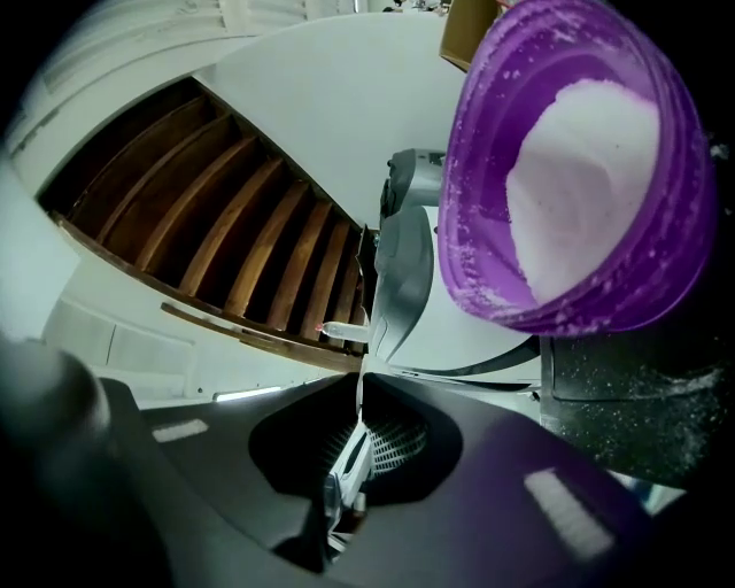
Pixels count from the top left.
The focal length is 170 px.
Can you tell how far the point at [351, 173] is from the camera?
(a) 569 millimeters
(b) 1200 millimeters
b

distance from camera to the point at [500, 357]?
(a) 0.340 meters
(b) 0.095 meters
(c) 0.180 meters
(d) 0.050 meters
a

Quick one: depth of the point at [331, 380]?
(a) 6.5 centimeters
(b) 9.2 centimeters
b

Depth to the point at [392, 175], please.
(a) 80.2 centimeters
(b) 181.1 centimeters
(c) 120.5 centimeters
a

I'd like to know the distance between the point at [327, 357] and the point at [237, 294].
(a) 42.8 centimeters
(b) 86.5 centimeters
b

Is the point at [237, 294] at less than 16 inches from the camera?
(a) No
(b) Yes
a

